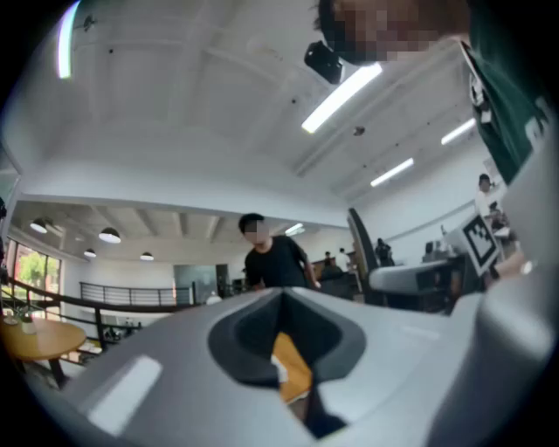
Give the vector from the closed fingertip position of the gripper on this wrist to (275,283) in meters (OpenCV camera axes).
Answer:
(-0.053, 0.436, 0.917)

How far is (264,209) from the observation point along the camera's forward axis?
214.1 centimetres

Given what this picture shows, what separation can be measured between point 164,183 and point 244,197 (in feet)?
3.787

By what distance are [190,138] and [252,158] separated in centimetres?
121.6

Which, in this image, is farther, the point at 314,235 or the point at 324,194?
the point at 314,235

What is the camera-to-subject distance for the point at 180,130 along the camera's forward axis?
1689 millimetres

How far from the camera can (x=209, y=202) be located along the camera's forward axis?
63.92 inches

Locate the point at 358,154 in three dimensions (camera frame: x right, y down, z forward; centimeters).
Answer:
(197.7, -178.8, 285.3)

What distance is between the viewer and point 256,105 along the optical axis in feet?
5.742

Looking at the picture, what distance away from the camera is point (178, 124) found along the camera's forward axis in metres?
1.673

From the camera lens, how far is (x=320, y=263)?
5.348 m

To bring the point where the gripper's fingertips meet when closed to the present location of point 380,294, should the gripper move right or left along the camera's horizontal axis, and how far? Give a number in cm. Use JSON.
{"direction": "right", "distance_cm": 10.3}

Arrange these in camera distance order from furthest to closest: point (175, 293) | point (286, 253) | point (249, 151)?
point (175, 293), point (249, 151), point (286, 253)

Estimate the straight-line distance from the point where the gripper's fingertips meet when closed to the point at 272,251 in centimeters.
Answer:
97.9

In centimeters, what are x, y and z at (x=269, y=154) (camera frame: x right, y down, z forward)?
(-25.6, -154.2, 269.7)

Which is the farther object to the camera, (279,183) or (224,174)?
(279,183)

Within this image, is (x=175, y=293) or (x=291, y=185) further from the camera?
(x=175, y=293)

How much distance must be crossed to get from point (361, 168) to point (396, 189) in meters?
1.680

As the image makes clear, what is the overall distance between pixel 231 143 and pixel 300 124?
138.5 cm

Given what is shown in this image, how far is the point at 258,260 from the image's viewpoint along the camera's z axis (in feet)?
3.523

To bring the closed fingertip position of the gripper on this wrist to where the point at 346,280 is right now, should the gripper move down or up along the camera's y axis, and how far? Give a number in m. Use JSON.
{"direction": "down", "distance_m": 0.725}

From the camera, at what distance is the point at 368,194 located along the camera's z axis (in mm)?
4339

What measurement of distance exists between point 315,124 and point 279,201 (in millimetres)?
1402

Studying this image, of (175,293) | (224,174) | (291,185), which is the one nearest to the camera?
(224,174)

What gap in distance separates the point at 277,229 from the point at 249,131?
443.0cm

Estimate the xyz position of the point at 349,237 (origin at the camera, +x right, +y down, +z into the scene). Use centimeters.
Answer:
(274.2, 52.6, 489.9)

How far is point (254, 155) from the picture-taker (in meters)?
2.522
